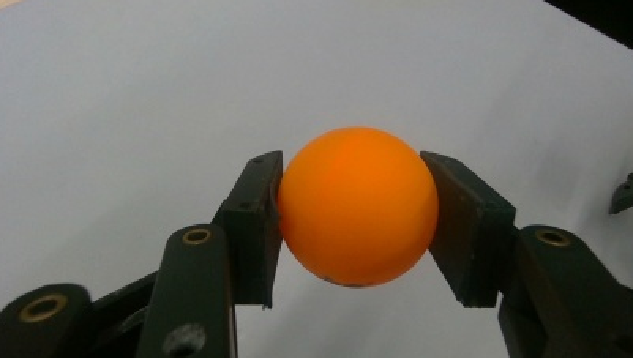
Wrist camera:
Query: Which of pixel <548, 142> and the orange ball at <359, 205> is the camera farther from?
Result: pixel <548, 142>
Query: Which of pixel <389, 144> and pixel <35, 122> is the camera farther from?
Result: pixel <35, 122>
Query: Which of pixel <537, 336> and pixel <606, 137> is the camera farther from?
Result: pixel <606, 137>
Query: Which of pixel <168, 18> and pixel <338, 186> is the camera farther from?
Result: pixel <168, 18>
Query: From pixel <389, 144>, how far is the orange ball at <359, 205>?
Result: about 2.0 cm
Query: How far is pixel <168, 18> located from pixel <35, 122>?
Result: about 11.1 cm
